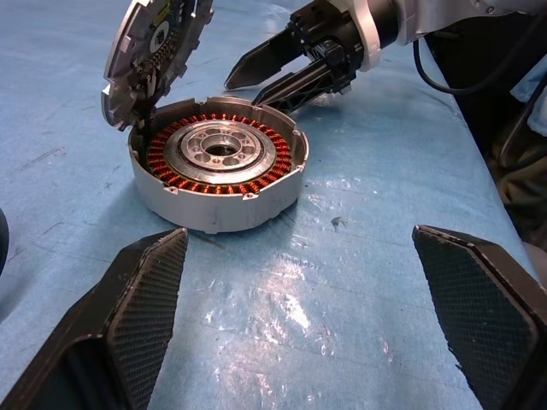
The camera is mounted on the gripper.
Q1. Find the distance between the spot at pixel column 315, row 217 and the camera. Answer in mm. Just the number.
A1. 186

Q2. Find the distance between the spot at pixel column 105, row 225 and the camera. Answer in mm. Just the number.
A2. 167

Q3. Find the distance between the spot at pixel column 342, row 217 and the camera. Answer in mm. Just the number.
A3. 188

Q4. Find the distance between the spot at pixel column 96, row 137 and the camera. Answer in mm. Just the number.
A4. 220

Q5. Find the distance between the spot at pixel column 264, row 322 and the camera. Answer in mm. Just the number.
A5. 138

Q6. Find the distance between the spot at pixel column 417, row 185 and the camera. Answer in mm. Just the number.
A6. 216

